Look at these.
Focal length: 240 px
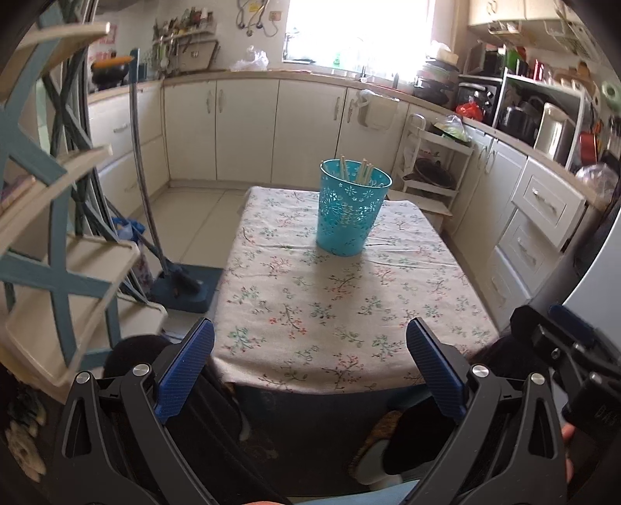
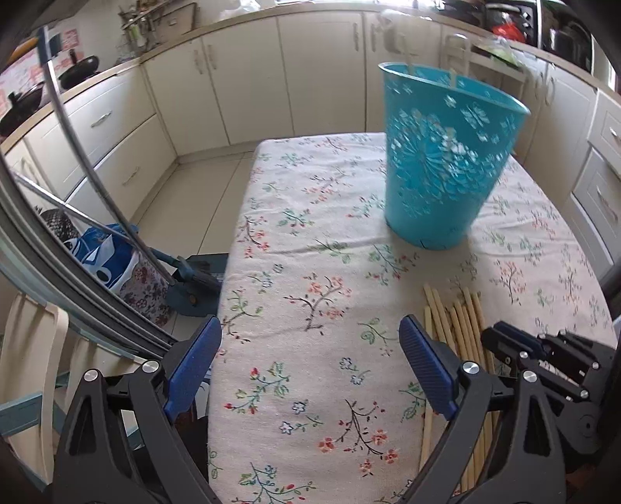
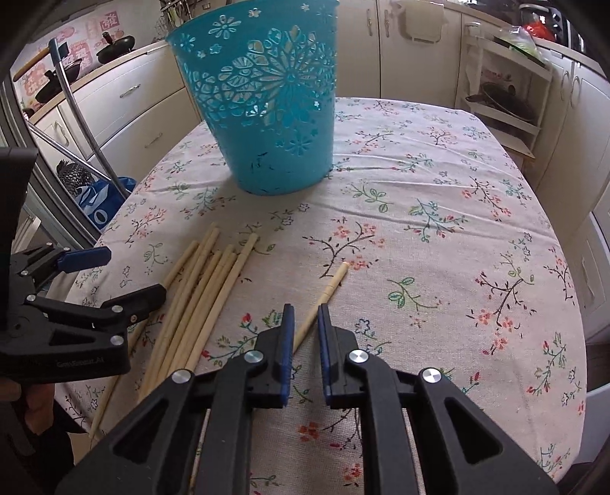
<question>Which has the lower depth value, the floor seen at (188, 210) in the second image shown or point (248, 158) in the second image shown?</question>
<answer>When the floor seen at (188, 210) in the second image shown and point (248, 158) in the second image shown are compared by distance to the camera, the closer is the floor seen at (188, 210) in the second image shown.</answer>
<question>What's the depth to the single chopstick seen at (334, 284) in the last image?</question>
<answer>The distance between the lens and the single chopstick seen at (334, 284) in the last image is 14.1 centimetres.</answer>
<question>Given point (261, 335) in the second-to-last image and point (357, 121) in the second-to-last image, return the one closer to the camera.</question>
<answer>Of point (261, 335) in the second-to-last image and point (357, 121) in the second-to-last image, the shallower in depth is point (261, 335) in the second-to-last image.</answer>
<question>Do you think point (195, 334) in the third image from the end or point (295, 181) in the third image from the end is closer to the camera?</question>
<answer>When point (195, 334) in the third image from the end and point (295, 181) in the third image from the end are compared by distance to the camera, the closer is point (195, 334) in the third image from the end.</answer>
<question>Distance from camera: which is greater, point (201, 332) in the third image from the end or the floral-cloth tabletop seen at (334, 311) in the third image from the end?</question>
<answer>Comparing how far point (201, 332) in the third image from the end and the floral-cloth tabletop seen at (334, 311) in the third image from the end are from the camera, the farther is the floral-cloth tabletop seen at (334, 311) in the third image from the end.</answer>
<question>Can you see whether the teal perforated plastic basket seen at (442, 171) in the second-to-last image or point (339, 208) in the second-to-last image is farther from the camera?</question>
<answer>Between the teal perforated plastic basket seen at (442, 171) in the second-to-last image and point (339, 208) in the second-to-last image, the object deeper in the scene is point (339, 208) in the second-to-last image.</answer>
